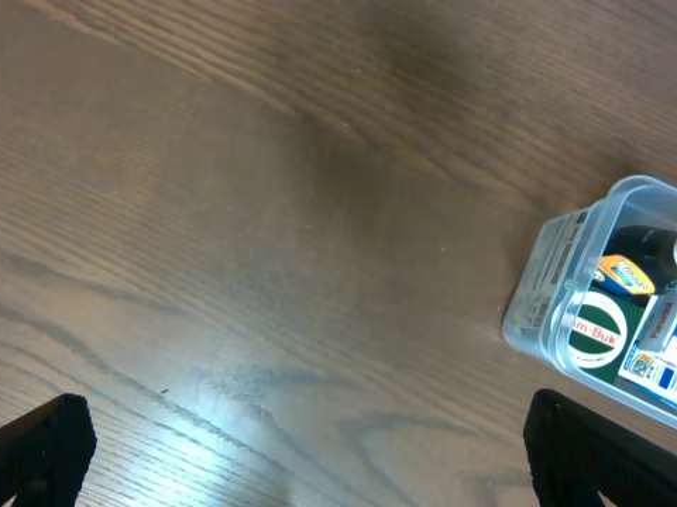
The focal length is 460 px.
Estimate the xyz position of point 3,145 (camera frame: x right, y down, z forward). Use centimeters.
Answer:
(-27.1, -8.8, 34.5)

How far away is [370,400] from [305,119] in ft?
0.763

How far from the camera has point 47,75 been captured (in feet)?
1.157

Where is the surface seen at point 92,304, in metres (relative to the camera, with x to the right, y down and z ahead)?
(-0.195, 0.041, 0.345)

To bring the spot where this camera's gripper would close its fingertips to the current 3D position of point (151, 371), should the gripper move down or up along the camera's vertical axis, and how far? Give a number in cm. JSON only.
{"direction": "down", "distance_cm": 5.9}

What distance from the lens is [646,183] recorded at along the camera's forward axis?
29.3 cm

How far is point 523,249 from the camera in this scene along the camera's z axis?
38.7cm

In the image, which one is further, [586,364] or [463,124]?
[463,124]

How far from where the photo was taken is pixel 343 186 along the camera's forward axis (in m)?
0.373

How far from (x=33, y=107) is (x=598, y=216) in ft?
1.398

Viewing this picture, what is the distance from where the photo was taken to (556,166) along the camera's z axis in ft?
1.295

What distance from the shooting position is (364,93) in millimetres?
380

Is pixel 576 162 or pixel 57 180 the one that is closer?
pixel 57 180

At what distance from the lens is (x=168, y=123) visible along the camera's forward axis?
0.361 m

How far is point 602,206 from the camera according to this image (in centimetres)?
30.0

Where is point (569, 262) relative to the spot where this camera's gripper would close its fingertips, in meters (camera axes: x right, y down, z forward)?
(0.161, -0.028, 0.220)

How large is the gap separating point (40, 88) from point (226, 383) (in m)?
0.284

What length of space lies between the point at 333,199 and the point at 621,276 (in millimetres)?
214

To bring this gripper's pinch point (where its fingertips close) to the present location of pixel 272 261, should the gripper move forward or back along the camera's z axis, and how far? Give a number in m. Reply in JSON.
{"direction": "forward", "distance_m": 0.269}

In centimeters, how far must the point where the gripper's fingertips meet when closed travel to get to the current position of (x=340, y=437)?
28.8

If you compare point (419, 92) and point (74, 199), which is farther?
point (419, 92)

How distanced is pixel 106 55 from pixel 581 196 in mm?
409

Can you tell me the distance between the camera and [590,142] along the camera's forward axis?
1.311 feet

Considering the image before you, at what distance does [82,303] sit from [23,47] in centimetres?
21.7

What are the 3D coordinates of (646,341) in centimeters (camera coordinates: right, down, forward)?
(21.9, 6.3, 34.5)
